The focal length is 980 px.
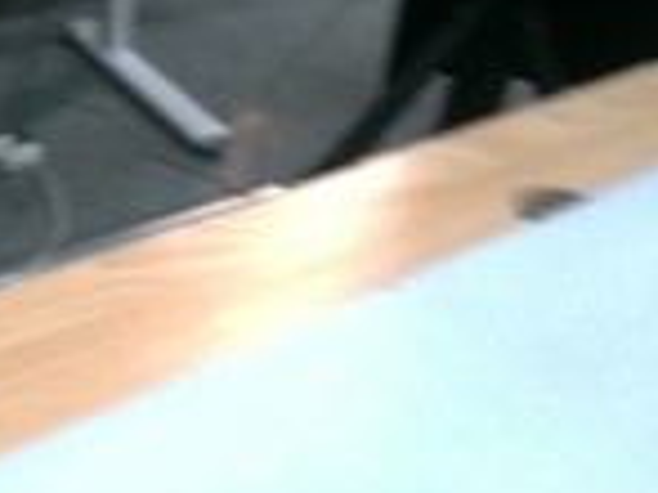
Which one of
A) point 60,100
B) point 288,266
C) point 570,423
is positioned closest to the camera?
point 570,423

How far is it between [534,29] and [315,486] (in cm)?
137.5

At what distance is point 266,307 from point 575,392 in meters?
0.128

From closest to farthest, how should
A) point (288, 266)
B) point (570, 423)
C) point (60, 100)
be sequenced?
point (570, 423), point (288, 266), point (60, 100)

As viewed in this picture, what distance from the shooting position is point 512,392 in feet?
1.230

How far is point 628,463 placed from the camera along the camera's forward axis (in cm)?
35.7

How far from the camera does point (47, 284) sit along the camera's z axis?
403 mm

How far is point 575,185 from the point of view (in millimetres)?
553

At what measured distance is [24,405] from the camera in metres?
0.344

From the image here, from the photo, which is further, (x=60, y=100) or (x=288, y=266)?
(x=60, y=100)

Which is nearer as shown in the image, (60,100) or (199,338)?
(199,338)

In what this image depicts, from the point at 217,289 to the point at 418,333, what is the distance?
0.297 ft

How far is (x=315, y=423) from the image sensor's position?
0.341 m

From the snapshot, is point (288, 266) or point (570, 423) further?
point (288, 266)

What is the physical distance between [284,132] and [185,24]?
46.3cm

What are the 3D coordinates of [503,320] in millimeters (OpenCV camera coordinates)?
(69, 30, 410)

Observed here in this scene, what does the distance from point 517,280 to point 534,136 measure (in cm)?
17.9

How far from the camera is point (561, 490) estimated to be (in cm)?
33.9

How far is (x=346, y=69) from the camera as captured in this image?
2.053m

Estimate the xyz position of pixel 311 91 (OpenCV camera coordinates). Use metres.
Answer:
(-0.043, -0.303, 1.941)

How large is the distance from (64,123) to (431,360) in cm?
142.5

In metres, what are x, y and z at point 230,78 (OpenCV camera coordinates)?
(-0.200, -0.331, 1.929)

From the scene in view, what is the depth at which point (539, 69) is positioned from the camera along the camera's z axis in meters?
1.620
